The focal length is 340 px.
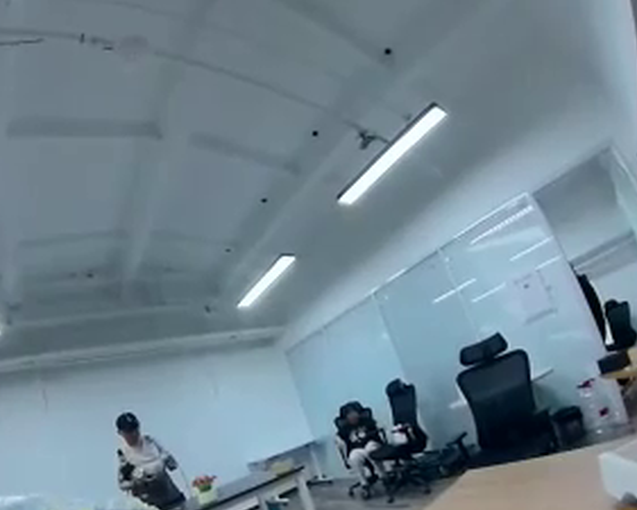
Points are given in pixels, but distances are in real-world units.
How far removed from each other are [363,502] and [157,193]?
3.998 metres

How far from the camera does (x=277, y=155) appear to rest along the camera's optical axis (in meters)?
3.920

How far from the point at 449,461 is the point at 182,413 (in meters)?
3.567

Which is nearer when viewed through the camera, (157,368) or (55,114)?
(55,114)

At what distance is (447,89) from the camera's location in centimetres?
357.2

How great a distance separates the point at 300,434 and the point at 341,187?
3.792 metres

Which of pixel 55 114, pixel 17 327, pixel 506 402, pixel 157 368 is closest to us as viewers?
pixel 506 402

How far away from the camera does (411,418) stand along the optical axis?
323.0 centimetres

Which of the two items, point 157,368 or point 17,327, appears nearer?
point 17,327

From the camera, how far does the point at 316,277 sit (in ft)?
17.820

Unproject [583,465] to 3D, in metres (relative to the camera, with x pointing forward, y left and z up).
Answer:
(0.501, -0.548, -0.372)

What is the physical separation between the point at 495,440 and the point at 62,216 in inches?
173.38

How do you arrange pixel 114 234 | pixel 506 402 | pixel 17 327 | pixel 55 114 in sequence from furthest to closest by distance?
1. pixel 114 234
2. pixel 17 327
3. pixel 55 114
4. pixel 506 402

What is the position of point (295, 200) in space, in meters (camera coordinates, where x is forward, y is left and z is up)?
(4.202, 0.262, 0.644)

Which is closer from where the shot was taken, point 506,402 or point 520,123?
point 506,402

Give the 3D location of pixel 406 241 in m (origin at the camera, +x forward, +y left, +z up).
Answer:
(4.353, -1.092, 0.193)

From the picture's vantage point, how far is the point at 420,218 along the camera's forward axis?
425.2cm

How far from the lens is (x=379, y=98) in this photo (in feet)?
11.264

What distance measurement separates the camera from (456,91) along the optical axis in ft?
11.902

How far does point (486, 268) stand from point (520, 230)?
530mm

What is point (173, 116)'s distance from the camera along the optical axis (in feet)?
9.782

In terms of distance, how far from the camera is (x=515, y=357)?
2.022 metres

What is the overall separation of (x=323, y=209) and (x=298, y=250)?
0.915 metres
